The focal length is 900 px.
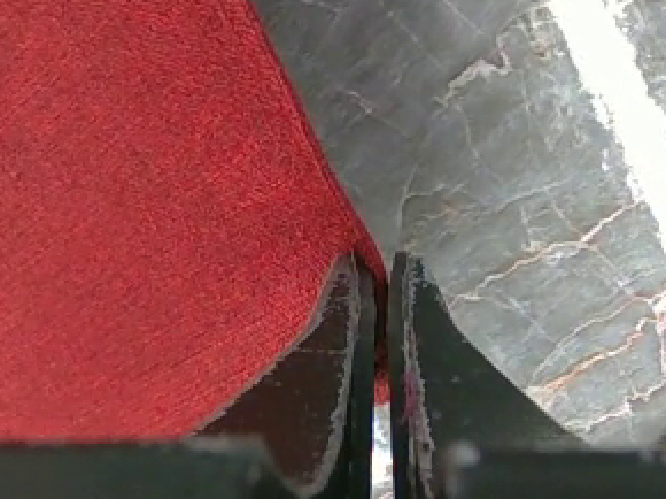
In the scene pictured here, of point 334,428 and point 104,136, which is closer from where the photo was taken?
point 334,428

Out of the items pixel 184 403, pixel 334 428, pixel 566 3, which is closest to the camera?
pixel 334 428

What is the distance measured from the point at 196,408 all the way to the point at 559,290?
0.084 metres

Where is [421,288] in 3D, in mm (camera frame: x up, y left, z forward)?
(-5, -13, 128)

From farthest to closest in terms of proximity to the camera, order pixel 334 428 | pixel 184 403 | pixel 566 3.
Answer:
pixel 184 403 > pixel 566 3 > pixel 334 428

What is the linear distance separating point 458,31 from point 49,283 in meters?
0.103

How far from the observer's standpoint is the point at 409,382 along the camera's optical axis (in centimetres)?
9.6

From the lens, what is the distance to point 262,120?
177mm

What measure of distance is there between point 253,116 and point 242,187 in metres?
0.015

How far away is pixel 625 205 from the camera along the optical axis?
180mm

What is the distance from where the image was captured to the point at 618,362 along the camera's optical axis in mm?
193

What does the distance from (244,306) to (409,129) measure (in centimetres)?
5.1

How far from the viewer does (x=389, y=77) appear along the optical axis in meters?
0.178

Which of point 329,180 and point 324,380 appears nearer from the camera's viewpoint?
point 324,380

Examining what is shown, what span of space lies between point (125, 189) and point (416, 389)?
11.2 cm

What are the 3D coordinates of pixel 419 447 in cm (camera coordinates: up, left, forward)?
(-1.6, -0.7, 7.7)

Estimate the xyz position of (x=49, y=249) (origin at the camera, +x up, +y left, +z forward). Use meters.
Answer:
(0.000, 0.060, 0.197)

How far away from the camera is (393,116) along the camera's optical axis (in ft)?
0.593

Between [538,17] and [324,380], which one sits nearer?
[324,380]

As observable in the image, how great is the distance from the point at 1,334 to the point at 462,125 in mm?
112

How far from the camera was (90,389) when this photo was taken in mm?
208

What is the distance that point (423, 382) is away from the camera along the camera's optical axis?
0.307 ft

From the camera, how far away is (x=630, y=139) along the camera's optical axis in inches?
6.91
